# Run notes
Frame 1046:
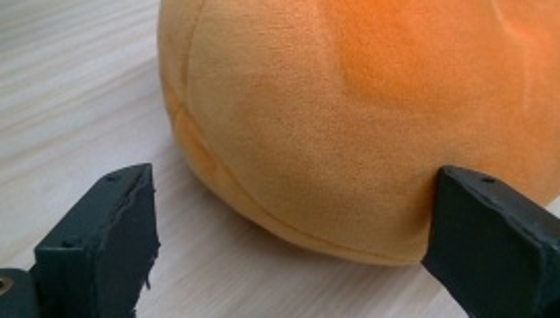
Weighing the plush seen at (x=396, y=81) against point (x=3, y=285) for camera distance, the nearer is point (x=3, y=285).
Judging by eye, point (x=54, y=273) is 0.065 meters from the camera.
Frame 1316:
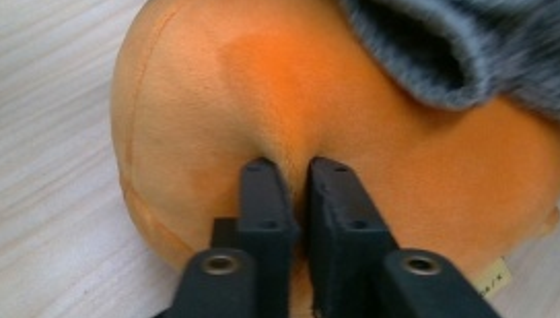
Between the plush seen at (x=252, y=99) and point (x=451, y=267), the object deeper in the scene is the plush seen at (x=252, y=99).
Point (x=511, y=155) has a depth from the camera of 0.108 meters.
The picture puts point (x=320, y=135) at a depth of 0.097 meters.
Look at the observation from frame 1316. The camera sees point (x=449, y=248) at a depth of 0.110 meters.
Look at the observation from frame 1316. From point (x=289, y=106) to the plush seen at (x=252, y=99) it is 0.008 meters.
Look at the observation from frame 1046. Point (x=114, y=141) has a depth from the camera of 0.163 meters.
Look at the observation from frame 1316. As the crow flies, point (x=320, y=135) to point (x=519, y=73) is 0.049 meters.
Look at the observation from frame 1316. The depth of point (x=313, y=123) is 0.095 meters.
